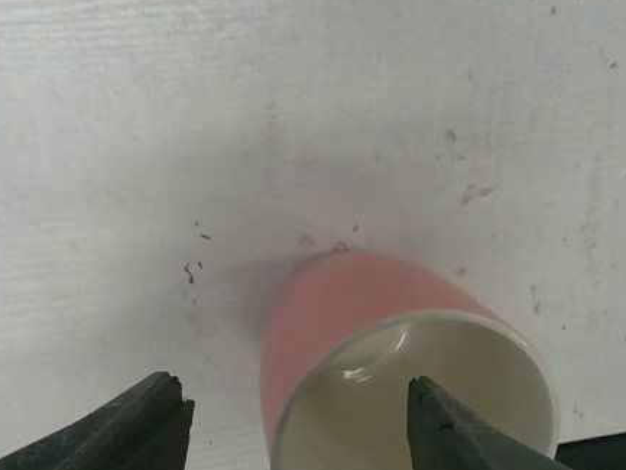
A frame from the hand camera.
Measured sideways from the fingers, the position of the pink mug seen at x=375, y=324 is 0.02m to the right.
